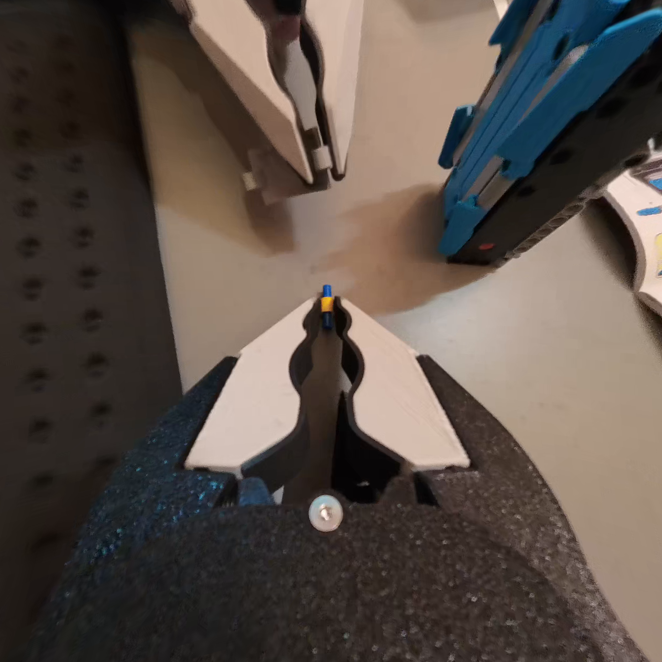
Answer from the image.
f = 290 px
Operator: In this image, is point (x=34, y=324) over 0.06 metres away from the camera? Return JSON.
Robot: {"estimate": true}
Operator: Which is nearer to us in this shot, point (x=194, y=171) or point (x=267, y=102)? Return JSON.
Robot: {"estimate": "point (x=267, y=102)"}
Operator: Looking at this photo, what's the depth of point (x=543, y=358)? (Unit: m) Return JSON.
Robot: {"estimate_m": 0.157}
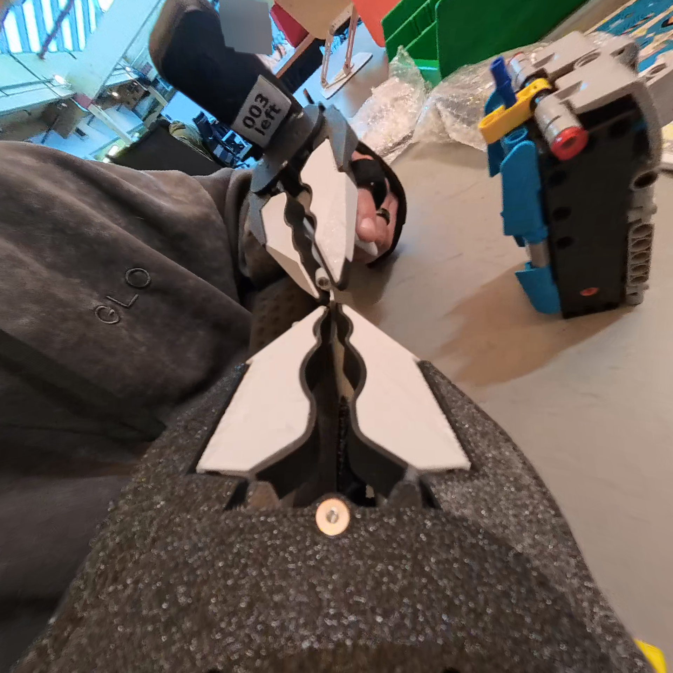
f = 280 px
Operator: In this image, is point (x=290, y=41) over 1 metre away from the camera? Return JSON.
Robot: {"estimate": true}
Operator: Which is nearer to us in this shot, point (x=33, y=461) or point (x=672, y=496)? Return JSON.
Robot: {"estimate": "point (x=672, y=496)"}
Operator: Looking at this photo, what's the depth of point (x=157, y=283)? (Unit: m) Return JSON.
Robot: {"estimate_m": 0.302}
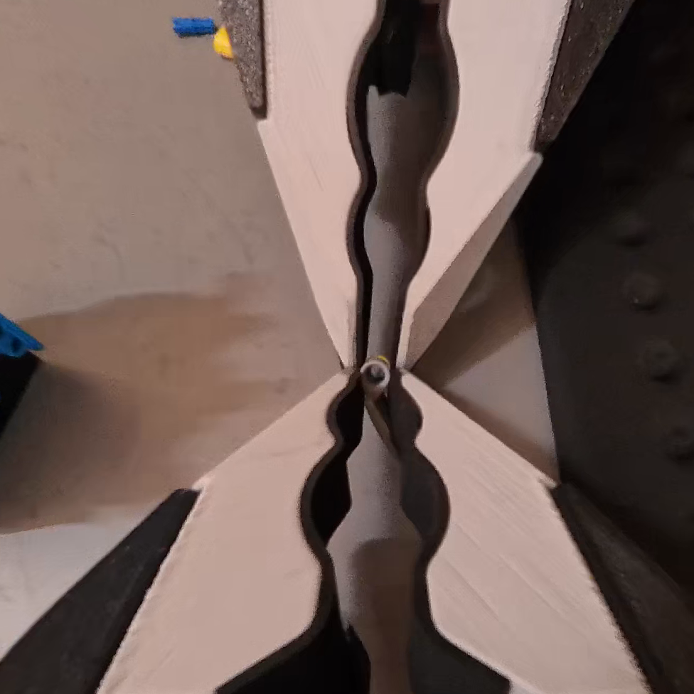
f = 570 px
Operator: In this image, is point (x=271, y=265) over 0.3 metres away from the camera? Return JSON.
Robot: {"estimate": false}
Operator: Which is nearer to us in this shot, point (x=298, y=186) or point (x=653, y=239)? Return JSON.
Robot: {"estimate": "point (x=298, y=186)"}
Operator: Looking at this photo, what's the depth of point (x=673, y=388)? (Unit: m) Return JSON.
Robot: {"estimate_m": 0.142}
